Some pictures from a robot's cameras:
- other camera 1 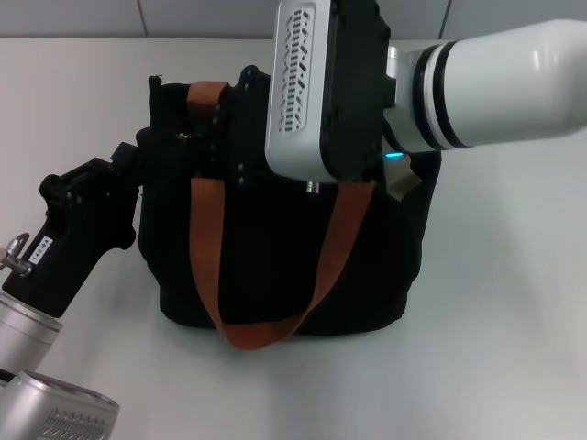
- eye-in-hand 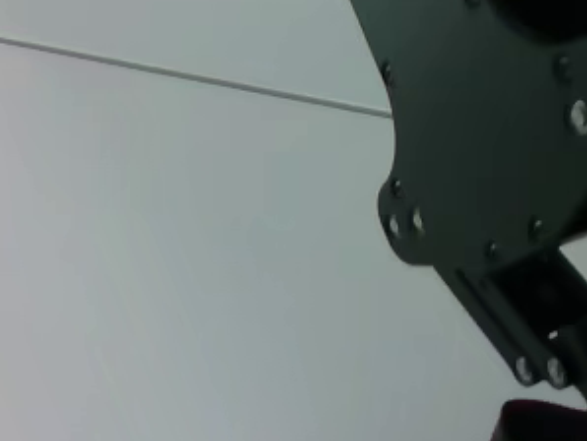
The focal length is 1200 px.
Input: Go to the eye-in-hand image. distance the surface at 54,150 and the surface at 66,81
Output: ~4.0 cm.
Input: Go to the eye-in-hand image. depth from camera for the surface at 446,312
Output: ~52.0 cm.
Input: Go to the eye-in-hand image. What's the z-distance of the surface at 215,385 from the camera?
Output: ~51.9 cm.
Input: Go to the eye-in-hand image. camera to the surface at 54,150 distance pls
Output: ~58.1 cm.
